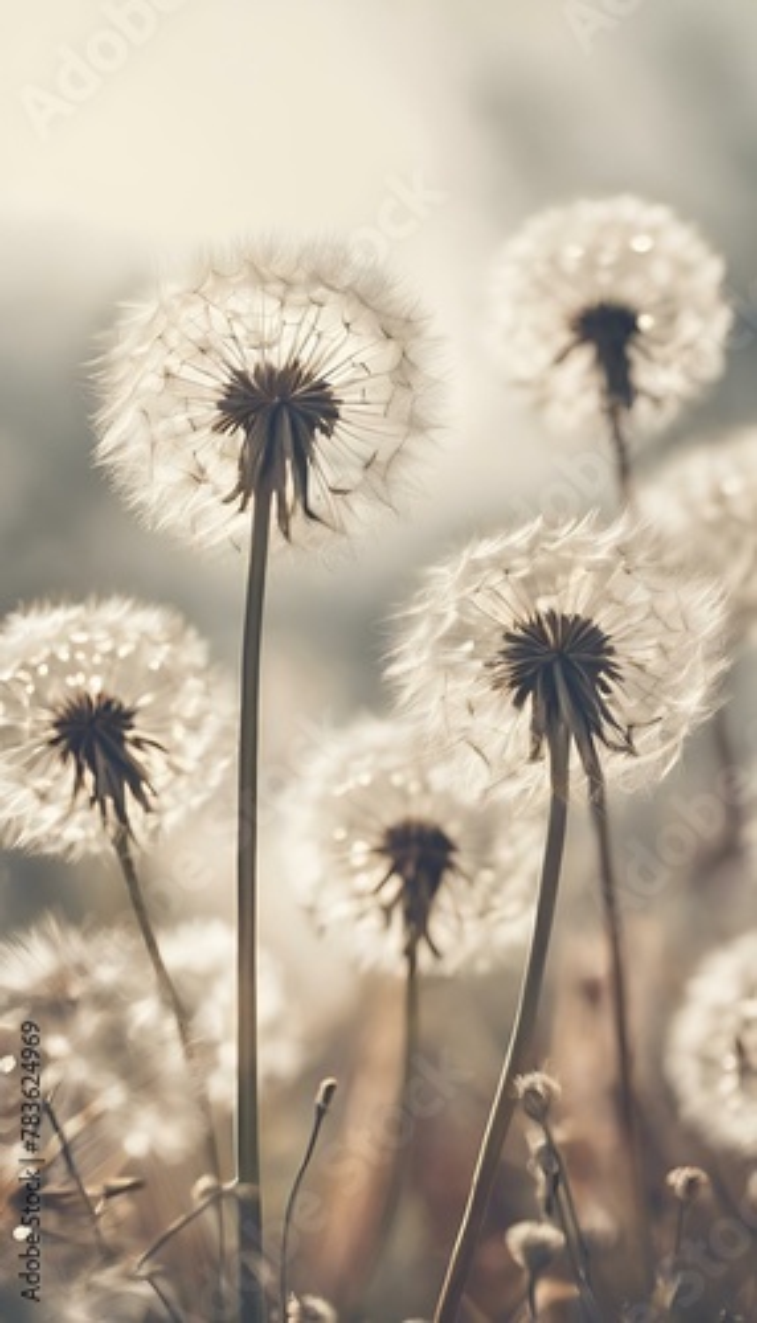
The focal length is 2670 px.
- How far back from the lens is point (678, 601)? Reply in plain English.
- Point (678, 601) sits about 36.5 centimetres away.
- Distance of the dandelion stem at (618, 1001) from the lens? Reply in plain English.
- 37.9 centimetres from the camera.
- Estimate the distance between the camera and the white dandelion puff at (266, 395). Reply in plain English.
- Its depth is about 35.8 centimetres.
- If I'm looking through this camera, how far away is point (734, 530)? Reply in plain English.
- Maybe 40.9 centimetres.
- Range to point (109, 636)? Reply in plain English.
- Maybe 37.6 centimetres.
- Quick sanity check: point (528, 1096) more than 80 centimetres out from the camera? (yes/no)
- no
